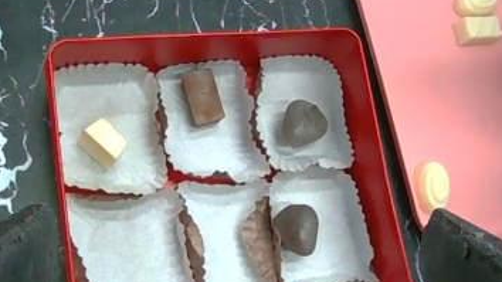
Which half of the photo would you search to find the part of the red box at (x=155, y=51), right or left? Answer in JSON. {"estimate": "left"}
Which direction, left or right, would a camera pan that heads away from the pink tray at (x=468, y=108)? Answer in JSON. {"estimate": "left"}
